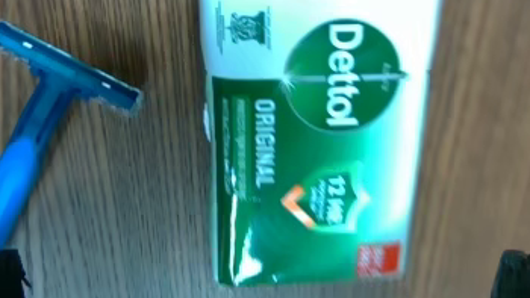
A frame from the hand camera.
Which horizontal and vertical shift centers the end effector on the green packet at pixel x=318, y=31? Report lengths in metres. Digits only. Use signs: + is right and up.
0.014, 0.037
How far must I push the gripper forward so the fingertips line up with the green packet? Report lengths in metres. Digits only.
0.039
